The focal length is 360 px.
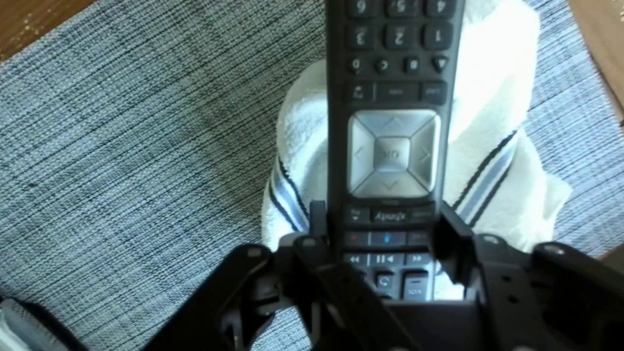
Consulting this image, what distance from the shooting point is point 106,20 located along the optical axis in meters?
0.233

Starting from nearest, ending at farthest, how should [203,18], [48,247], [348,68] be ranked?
[348,68], [203,18], [48,247]

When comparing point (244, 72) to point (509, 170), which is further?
point (244, 72)

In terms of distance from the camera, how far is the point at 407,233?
14.3 centimetres

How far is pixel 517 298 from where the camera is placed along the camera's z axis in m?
0.089

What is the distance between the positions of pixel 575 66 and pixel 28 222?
1.311ft

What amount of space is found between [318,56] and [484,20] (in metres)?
0.106

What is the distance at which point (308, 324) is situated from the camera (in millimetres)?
114

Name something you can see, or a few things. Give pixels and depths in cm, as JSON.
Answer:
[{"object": "striped towel", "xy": [495, 166], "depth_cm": 21.0}]

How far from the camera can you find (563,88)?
249 mm

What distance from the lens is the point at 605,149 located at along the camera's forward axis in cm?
25.8

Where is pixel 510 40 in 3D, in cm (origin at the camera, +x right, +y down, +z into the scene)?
(9.9, -7.0, 18.1)

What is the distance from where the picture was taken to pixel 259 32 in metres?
0.238

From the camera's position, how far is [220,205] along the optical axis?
25.8 centimetres

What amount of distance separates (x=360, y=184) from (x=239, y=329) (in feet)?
0.219

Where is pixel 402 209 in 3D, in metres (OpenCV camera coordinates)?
(0.035, 0.012, 0.140)

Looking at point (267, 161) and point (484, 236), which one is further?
point (267, 161)

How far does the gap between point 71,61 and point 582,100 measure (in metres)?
0.350
